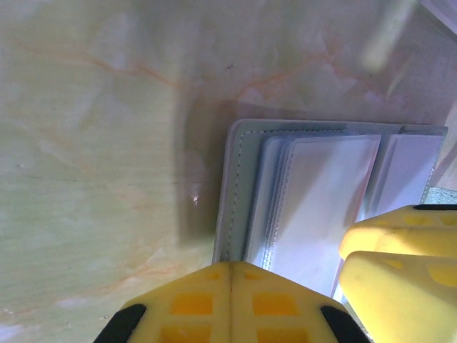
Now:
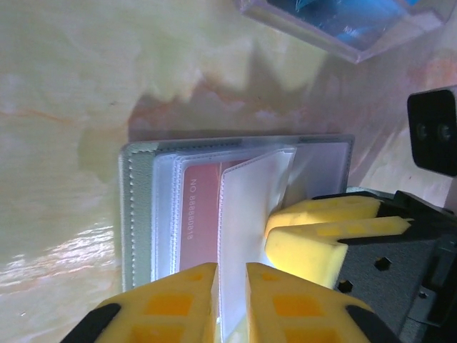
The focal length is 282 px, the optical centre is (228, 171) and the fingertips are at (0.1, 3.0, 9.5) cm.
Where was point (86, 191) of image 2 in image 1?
[187, 176]
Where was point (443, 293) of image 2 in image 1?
out of view
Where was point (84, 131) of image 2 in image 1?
[195, 100]
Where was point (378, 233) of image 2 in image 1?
out of view
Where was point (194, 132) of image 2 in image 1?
[304, 112]
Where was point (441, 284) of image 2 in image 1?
out of view
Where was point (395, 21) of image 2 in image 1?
out of view
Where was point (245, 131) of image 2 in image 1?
[350, 115]
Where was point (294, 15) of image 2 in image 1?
out of view
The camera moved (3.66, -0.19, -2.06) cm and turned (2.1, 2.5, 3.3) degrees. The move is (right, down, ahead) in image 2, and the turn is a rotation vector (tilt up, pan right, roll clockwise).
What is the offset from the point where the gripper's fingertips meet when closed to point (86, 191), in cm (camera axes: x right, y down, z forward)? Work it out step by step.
Same point in image 1: (187, 176)
Lens distortion: small
With the camera's turn undone = (187, 176) rotated by (-2.1, -2.5, -3.3) degrees = (175, 189)
Parallax in x = 175 − 86 = 89 px
Pixels from centre = 175 − 228 = -53 px
Depth = (focal length × move right − pixels from centre × move ahead) / parallax = (282 × 3.66 − (-53) × (-2.06)) / 89 = (1032.12 − 109.18) / 89 = 922.94 / 89 = 10.4 cm
Right of the camera = (x − centre x) × depth / focal length = (86 − 228) × 10.4 / 282 = -5.2 cm
Down from the camera = (y − centre y) × depth / focal length = (191 − 171) × 10.4 / 282 = 0.7 cm
Offset = (right, down, depth) − fingertips = (-5.2, 0.7, 10.4) − (0.1, 3.0, 9.5) = (-5.3, -2.3, 0.9) cm
Between the fingers? no
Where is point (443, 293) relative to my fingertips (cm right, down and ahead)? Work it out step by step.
Same point in image 1: out of view, so can't triangulate
Depth by eye ≈ 11.8 cm
Right of the camera = (x − centre x) × depth / focal length = (443 − 228) × 11.8 / 282 = 9.0 cm
Down from the camera = (y − centre y) × depth / focal length = (293 − 171) × 11.8 / 282 = 5.1 cm
Offset = (right, down, depth) − fingertips = (9.0, 5.1, 11.8) − (0.1, 3.0, 9.5) = (8.9, 2.1, 2.3) cm
Between the fingers? no
